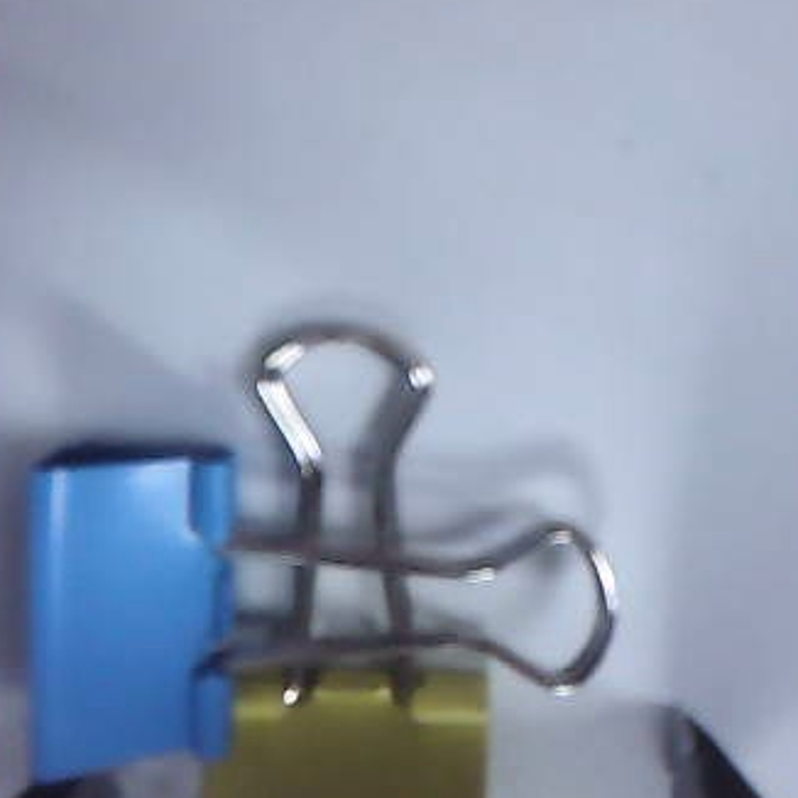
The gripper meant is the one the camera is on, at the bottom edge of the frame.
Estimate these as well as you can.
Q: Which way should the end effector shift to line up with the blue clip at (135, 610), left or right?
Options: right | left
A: left
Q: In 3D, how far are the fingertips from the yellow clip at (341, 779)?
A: 5 millimeters.
